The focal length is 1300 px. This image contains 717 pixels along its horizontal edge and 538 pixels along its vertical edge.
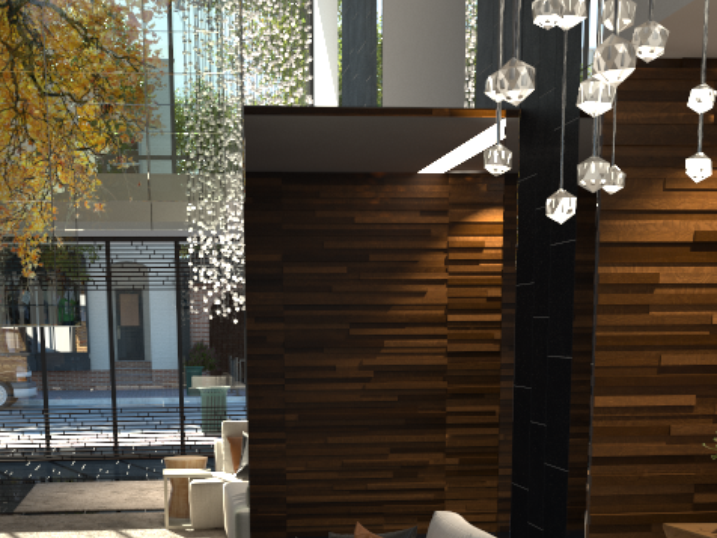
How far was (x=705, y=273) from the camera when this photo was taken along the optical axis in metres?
6.29

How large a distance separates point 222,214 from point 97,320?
2.92 ft

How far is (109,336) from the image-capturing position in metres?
7.23

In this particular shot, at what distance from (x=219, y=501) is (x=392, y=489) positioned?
3302 millimetres

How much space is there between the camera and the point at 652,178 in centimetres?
629

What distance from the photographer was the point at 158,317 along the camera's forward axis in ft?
23.9

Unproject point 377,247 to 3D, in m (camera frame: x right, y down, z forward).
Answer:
(0.14, -0.14, 10.44)

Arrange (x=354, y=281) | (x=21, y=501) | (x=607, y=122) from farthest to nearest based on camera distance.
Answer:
(x=354, y=281) → (x=21, y=501) → (x=607, y=122)

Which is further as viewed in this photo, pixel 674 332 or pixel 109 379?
pixel 109 379

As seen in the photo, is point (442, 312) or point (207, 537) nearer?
point (207, 537)

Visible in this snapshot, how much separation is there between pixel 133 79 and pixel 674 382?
114 inches

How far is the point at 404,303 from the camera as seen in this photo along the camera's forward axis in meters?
10.5

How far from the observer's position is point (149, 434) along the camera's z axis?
7.24 meters

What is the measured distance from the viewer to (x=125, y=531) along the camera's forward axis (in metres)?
7.19

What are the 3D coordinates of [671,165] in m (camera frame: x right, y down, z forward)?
(1.42, -0.44, 6.28)

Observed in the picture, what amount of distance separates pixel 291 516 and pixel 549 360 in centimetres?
396

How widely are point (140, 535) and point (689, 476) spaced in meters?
3.02

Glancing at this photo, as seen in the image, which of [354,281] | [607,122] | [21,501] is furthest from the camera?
[354,281]

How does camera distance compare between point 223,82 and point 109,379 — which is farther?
point 109,379

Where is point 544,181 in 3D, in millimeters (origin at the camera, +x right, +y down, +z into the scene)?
(959, -424, 7103)

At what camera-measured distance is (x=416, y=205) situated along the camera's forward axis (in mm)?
10481

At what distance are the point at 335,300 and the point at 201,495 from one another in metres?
3.33

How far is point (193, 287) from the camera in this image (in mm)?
7315
